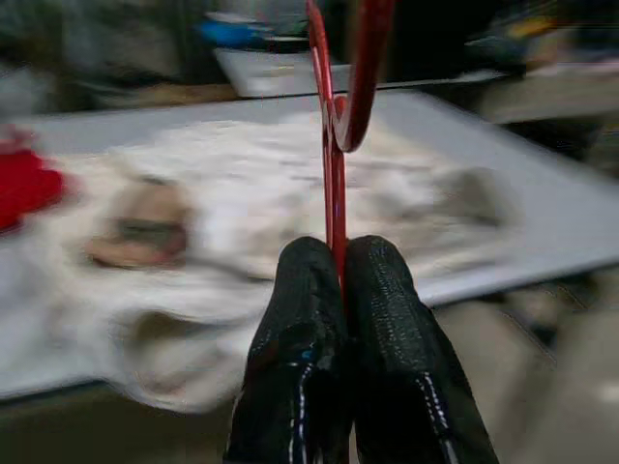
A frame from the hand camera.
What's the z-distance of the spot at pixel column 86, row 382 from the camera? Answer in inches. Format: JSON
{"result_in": 10.4}
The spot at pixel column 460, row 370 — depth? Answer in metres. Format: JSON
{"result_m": 0.062}
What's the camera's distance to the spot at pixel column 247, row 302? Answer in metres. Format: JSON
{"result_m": 0.315}
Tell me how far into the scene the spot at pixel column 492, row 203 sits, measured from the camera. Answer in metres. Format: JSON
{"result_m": 0.387}
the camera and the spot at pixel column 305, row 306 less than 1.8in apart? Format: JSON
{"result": false}
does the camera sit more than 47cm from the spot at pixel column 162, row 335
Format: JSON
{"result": false}
